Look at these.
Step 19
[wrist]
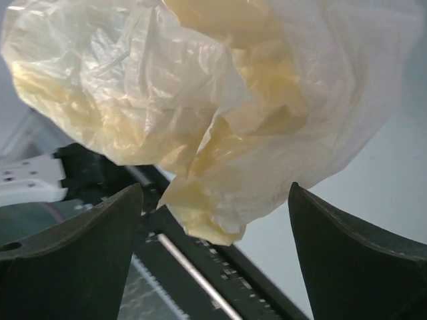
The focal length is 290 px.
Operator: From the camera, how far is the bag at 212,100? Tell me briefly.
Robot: The bag at 212,100 appears at a camera distance of 138mm.
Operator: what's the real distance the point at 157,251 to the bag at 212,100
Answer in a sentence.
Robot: The real-world distance between the point at 157,251 and the bag at 212,100 is approximately 448mm.
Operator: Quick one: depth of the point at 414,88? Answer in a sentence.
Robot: Along the camera's viewing axis, the point at 414,88 is 428mm out.
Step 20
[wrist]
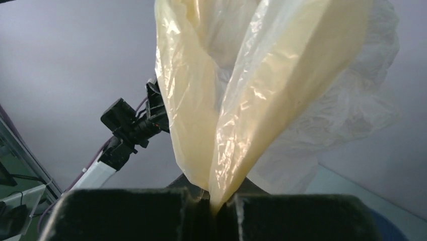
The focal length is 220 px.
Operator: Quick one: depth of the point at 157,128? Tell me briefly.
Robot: From the lens, the point at 157,128 is about 513mm away.
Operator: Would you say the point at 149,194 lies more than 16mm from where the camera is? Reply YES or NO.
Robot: YES.
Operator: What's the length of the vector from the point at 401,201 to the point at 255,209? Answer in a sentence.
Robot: Taking depth into account, the point at 401,201 and the point at 255,209 are 979mm apart.
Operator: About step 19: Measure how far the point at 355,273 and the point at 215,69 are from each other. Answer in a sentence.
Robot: A string stretched from the point at 355,273 to the point at 215,69 would measure 100mm.
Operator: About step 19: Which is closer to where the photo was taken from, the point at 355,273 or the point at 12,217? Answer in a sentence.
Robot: Of the point at 12,217 and the point at 355,273, the one nearer the lens is the point at 355,273.
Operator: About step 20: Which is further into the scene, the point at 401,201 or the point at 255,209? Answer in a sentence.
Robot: Seen from the camera, of the point at 401,201 and the point at 255,209 the further one is the point at 401,201.
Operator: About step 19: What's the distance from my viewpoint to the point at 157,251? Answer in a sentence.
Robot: Along the camera's viewing axis, the point at 157,251 is 528mm out.
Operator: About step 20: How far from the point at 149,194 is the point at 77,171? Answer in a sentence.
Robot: The segment joining the point at 77,171 and the point at 149,194 has a length of 984mm.
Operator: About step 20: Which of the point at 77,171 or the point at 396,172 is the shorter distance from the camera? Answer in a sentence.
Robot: When the point at 77,171 and the point at 396,172 are compared by distance to the camera, the closer is the point at 396,172.
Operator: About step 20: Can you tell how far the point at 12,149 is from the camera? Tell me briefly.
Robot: The point at 12,149 lies at roughly 742mm from the camera.
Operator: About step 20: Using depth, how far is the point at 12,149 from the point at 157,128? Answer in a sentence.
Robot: Going straight from the point at 12,149 to the point at 157,128 covers 614mm.
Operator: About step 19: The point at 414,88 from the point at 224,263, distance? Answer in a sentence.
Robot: As the crow flies, the point at 414,88 to the point at 224,263 is 407mm.
